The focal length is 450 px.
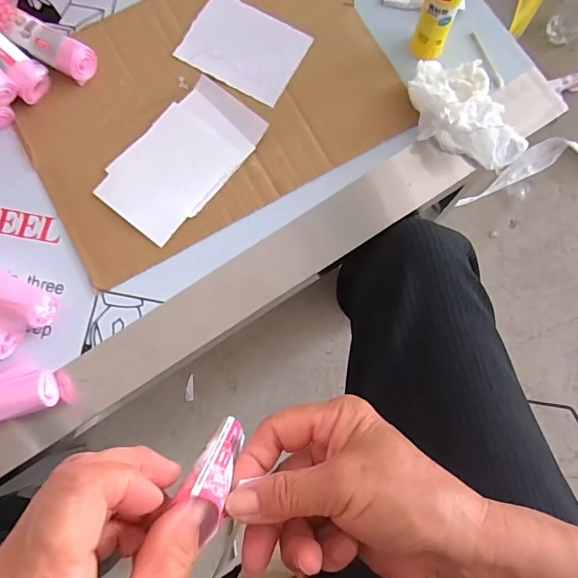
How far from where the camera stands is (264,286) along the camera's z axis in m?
0.398

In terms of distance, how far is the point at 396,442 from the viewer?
20.4cm

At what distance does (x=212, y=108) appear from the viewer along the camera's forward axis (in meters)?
0.411

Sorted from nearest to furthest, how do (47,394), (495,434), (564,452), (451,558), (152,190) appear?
(451,558)
(495,434)
(47,394)
(152,190)
(564,452)

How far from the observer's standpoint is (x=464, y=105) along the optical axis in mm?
368

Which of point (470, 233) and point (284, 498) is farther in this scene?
point (470, 233)

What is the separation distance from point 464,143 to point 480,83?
2.00 inches

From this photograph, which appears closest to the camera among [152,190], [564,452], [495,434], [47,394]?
[495,434]

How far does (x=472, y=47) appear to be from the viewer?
0.426 meters

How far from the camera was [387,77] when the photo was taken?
0.414 metres

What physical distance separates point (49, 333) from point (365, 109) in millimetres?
342

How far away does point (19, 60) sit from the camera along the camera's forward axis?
0.406m

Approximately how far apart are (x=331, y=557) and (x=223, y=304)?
234 mm

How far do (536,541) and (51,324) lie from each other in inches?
15.07

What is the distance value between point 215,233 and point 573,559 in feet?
1.090

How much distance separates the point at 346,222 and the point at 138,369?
0.719 feet

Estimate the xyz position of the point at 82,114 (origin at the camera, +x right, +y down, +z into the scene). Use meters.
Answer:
(-0.186, -0.157, 0.422)

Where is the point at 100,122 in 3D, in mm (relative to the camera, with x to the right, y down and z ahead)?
(-168, -149, 419)

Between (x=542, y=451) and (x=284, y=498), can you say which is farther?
(x=542, y=451)

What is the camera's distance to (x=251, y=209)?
1.326ft

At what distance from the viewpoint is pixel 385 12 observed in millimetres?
432

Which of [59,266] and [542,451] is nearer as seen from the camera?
[542,451]

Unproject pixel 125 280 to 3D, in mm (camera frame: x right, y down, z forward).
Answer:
(-141, -7, 396)
